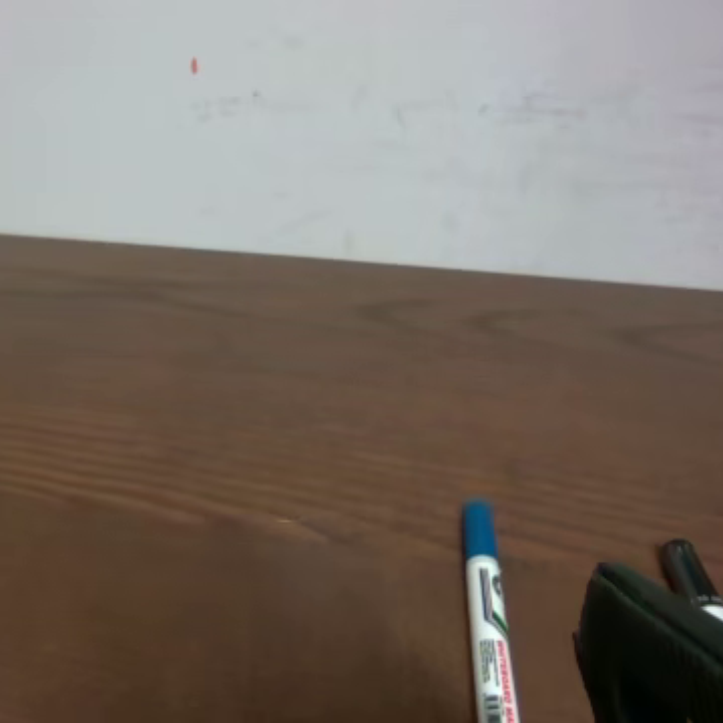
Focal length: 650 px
If this photo were rotated 90 degrees clockwise, would the blue-capped white marker at pixel (491, 631) be below or above the black marker at pixel (681, 565)?
Answer:
Above
Which of the blue-capped white marker at pixel (491, 631) or the black marker at pixel (681, 565) would a right-to-left scan of the image pass over first?
Answer:
The black marker
